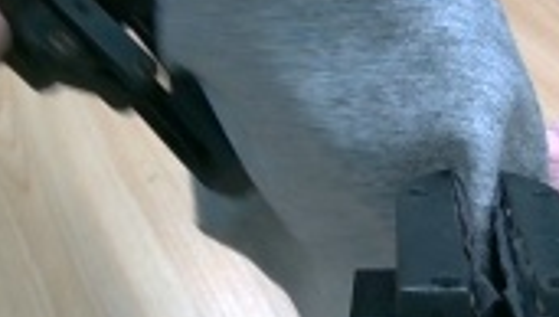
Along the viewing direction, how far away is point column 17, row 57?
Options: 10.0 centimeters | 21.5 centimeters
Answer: 21.5 centimeters
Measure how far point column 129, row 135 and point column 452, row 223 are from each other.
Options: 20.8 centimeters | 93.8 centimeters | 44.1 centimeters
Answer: 44.1 centimeters
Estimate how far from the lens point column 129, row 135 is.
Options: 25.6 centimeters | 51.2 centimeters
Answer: 51.2 centimeters
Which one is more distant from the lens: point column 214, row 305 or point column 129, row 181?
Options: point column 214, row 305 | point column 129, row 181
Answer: point column 129, row 181
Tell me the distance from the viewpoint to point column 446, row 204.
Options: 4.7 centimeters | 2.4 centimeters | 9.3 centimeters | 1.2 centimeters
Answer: 9.3 centimeters
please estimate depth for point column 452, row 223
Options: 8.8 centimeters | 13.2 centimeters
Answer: 8.8 centimeters
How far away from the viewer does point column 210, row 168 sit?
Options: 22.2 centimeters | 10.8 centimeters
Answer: 22.2 centimeters
